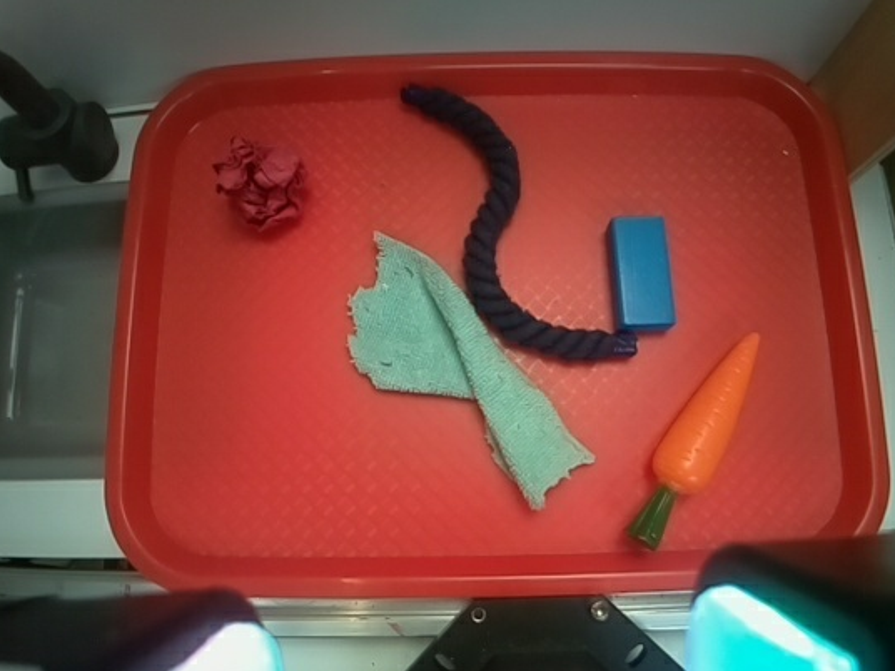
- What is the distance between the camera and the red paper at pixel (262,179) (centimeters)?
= 30.4
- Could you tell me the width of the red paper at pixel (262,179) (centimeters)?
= 4.7
